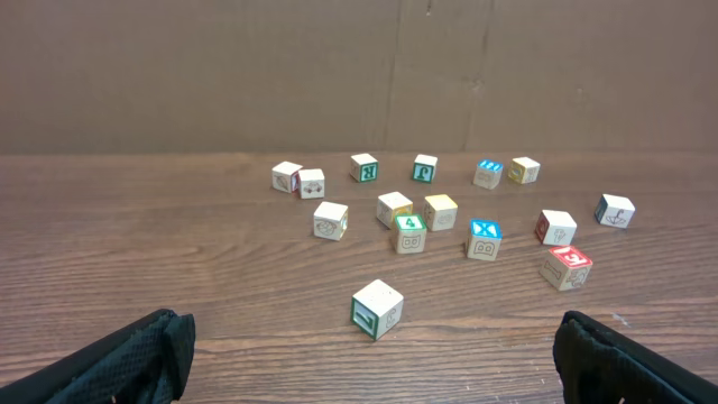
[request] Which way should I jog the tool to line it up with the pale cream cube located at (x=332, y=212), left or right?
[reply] Left.
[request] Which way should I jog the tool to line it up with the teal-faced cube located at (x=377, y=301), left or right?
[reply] Right.
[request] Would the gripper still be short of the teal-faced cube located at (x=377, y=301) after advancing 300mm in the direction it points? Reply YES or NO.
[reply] NO.
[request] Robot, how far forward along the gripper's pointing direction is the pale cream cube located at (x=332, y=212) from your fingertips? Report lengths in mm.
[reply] 283mm.
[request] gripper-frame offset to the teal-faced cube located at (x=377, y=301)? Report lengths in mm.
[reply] Right by 14mm / down by 126mm / forward by 155mm.
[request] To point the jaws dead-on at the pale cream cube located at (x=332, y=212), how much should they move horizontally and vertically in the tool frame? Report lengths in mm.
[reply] Left by 30mm / down by 113mm.
